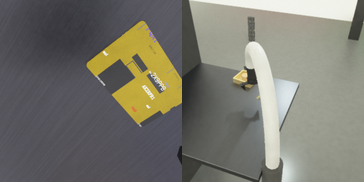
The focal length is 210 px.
Operator: Find which of the spot at pixel (153,15) and the spot at pixel (146,171) lies farther from the camera.
Robot: The spot at pixel (146,171), it's more distant.
Operator: Looking at this photo, what's the depth of the card located at (139,75)? Answer in m. A rough figure will do.
Robot: Roughly 0.18 m.
Operator: Tell me the distance between the camera and the spot at pixel (109,37). Answer in m. A rough figure will do.
Robot: Roughly 0.16 m from the viewpoint.
Operator: Can you tell me which is farther away, the spot at pixel (101,103) or the spot at pixel (155,21)?
Robot: My answer is the spot at pixel (101,103).
